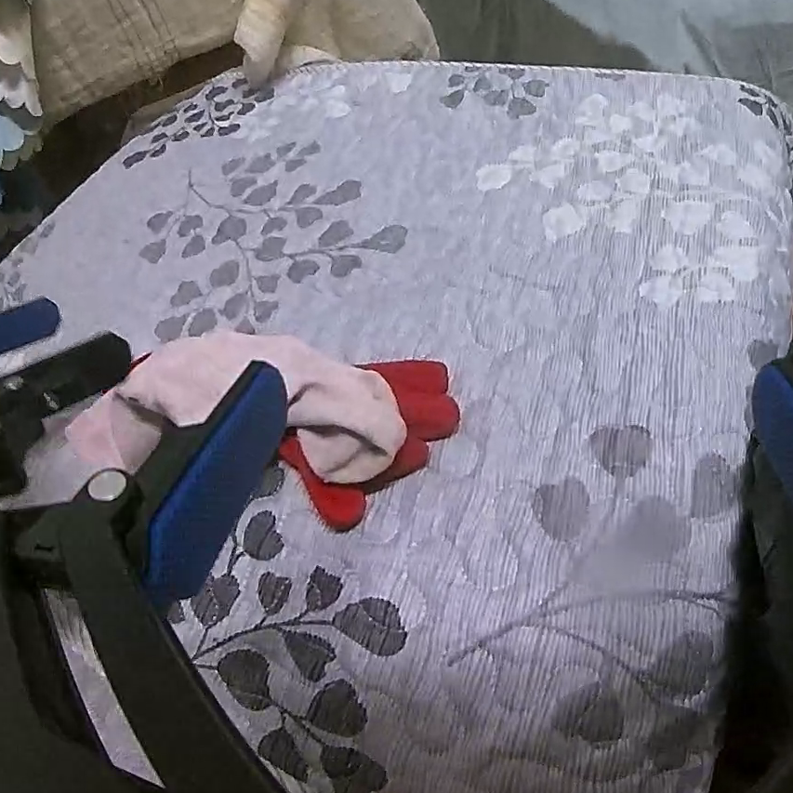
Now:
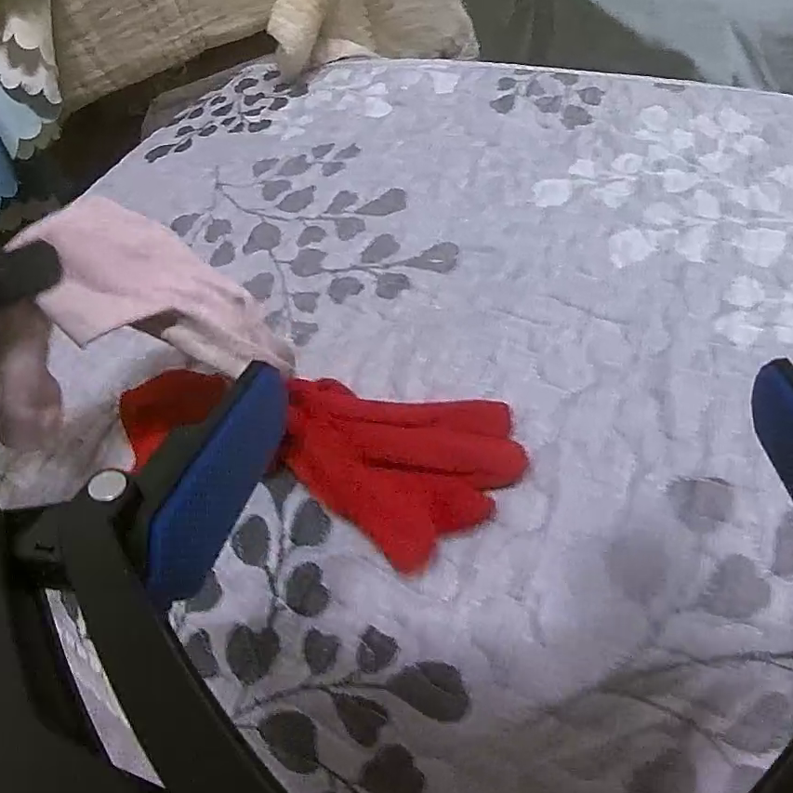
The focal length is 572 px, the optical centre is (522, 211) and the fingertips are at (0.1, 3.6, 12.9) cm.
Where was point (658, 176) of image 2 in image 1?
[594, 157]
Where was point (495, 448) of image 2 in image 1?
[432, 404]
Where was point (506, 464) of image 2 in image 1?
[441, 417]
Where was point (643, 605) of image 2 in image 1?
[566, 544]
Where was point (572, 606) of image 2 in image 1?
[500, 545]
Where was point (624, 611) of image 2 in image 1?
[548, 549]
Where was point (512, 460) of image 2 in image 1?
[447, 414]
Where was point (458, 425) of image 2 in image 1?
[400, 384]
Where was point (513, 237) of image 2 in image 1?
[457, 218]
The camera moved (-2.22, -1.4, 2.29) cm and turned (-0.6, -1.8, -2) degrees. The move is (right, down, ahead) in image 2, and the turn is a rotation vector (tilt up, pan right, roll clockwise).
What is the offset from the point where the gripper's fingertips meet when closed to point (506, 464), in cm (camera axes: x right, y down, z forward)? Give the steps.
In image 1: (441, 417)
Lens distortion: too large to triangulate
Depth ≈ 18.7 cm
Right of the camera ≈ -0.6 cm
Down from the camera ≈ 8.9 cm
From the fingertips = (right, down, depth) - fingertips = (-0.6, 8.9, 18.7) - (0.1, 3.6, 12.9) = (-0.7, 5.3, 5.8) cm
Between the fingers? no
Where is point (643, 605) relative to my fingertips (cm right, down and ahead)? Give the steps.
In image 1: (566, 544)
Lens distortion: too large to triangulate
Depth ≈ 14.7 cm
Right of the camera ≈ 3.9 cm
Down from the camera ≈ 12.6 cm
From the fingertips = (right, down, depth) - fingertips = (3.9, 12.6, 14.7) - (0.1, 3.6, 12.9) = (3.8, 9.0, 1.8) cm
Between the fingers? no
